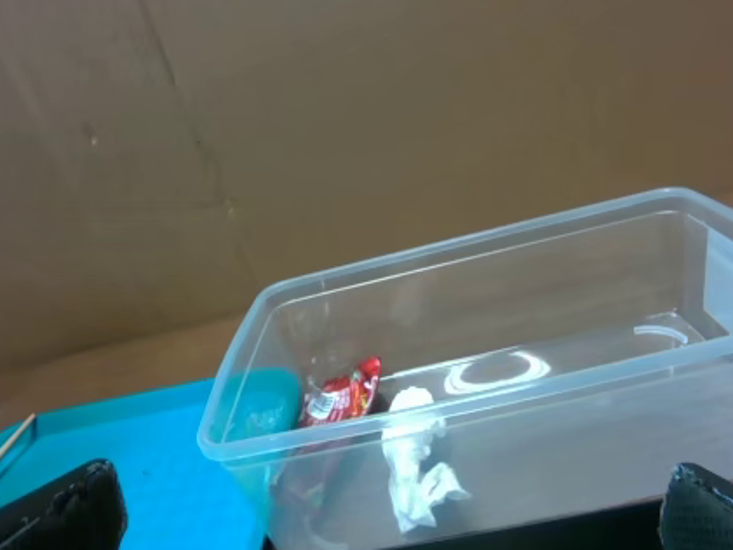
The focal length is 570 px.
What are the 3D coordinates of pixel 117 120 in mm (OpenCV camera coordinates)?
(-245, -152, 568)

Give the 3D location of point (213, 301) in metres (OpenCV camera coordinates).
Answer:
(-0.174, 0.031, 0.653)

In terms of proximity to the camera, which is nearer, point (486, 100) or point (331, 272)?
point (331, 272)

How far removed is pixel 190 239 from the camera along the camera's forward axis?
24.44 inches

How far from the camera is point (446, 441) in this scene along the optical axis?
265mm

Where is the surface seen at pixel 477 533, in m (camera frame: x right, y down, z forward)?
(0.050, 0.115, 0.247)

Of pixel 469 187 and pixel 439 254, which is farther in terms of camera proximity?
pixel 469 187

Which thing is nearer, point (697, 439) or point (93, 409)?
point (697, 439)

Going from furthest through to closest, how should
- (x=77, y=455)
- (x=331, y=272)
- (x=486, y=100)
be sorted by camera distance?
1. (x=486, y=100)
2. (x=77, y=455)
3. (x=331, y=272)

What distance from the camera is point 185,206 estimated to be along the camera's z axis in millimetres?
605

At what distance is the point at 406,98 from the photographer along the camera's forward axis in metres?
0.560

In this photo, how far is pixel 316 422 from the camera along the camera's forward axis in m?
0.397

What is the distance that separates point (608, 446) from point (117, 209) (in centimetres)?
53.0

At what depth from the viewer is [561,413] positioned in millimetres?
256

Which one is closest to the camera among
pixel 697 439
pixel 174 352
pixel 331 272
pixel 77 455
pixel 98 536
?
pixel 98 536

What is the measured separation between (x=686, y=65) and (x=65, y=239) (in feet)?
2.193

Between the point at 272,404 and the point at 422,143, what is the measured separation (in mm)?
321

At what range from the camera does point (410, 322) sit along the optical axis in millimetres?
444

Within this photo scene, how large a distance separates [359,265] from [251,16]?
0.889 ft

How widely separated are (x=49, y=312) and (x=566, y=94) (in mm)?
613

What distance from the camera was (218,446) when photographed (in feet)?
0.887

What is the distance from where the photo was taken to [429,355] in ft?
1.487

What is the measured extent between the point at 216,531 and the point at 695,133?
22.86 inches
